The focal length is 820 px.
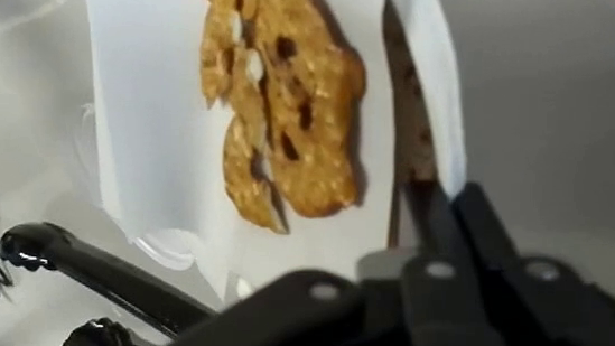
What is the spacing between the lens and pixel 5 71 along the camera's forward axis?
0.481 metres

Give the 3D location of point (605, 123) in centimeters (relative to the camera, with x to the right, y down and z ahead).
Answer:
(7.1, -1.2, 19.8)

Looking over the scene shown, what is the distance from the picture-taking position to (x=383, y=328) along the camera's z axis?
12.3 cm

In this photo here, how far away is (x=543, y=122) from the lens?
21.1cm

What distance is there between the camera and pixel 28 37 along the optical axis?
1.391 ft

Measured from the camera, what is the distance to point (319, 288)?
0.121 metres

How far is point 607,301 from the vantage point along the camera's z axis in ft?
0.419

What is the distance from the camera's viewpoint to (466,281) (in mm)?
128

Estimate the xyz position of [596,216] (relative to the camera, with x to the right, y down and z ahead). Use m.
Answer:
(0.076, 0.011, 0.217)

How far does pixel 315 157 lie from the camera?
0.614 ft

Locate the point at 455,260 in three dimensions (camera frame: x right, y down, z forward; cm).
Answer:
(2.4, 1.4, 13.5)

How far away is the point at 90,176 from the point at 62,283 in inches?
10.60

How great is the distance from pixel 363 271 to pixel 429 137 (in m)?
0.037

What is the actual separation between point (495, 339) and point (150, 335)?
1.793 ft

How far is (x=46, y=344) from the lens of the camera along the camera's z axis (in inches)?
38.54

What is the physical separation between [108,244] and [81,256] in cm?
2.0
